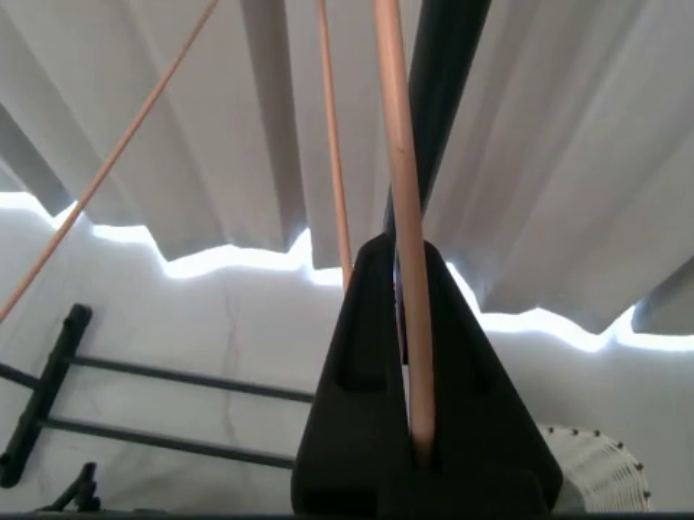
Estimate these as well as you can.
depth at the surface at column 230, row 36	645 mm.
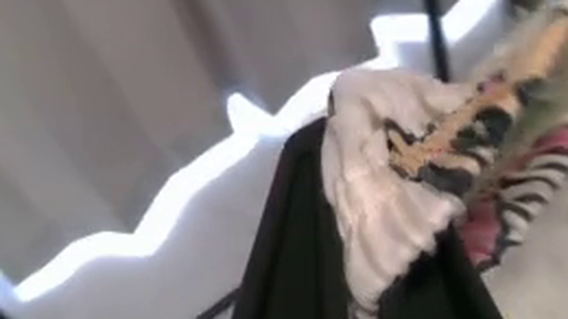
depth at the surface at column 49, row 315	1323 mm.
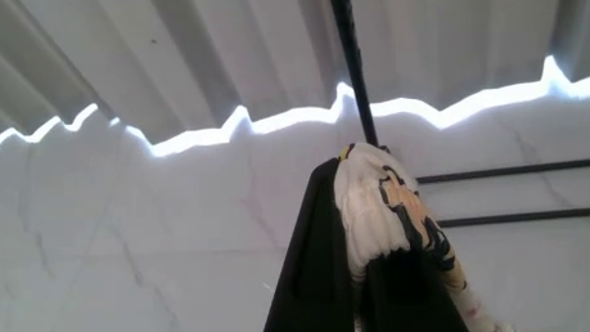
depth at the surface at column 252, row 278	1105 mm.
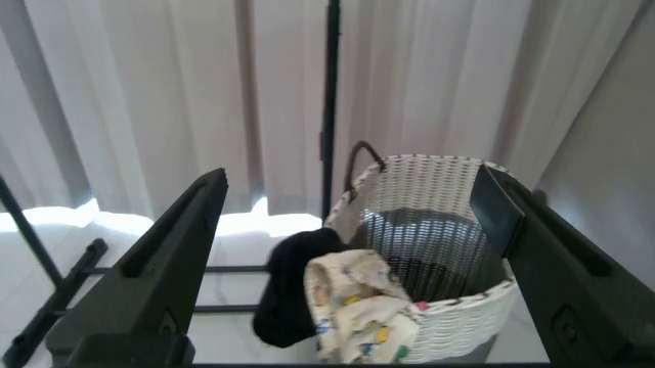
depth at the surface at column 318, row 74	983 mm.
